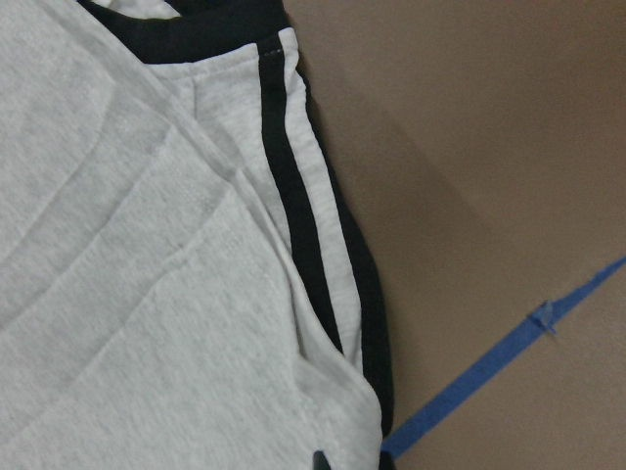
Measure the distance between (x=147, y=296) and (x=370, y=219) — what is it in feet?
0.363

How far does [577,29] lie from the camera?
7.50 inches

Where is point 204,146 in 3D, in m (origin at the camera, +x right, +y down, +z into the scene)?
(-0.051, -0.040, 0.210)

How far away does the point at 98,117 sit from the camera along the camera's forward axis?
21.6 cm

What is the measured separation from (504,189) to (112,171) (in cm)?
17.9

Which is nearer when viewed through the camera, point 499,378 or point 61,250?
point 499,378

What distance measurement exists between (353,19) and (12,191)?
0.182 meters

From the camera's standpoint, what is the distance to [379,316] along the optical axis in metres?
0.200

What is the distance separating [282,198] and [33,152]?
125 mm

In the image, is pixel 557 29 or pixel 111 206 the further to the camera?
pixel 111 206

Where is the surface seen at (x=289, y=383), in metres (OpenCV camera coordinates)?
(-0.011, 0.068, 0.204)

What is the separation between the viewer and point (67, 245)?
217 mm

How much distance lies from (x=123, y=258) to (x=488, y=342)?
0.561 feet

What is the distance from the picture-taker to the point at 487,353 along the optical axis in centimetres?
19.7

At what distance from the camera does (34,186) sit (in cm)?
22.0

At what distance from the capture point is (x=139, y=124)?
21.4 cm

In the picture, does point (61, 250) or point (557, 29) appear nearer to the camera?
point (557, 29)

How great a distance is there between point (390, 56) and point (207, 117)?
0.289 feet

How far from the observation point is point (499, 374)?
0.197 metres

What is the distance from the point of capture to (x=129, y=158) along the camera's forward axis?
214mm

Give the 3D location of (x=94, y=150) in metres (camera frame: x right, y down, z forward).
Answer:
(-0.105, -0.040, 0.216)
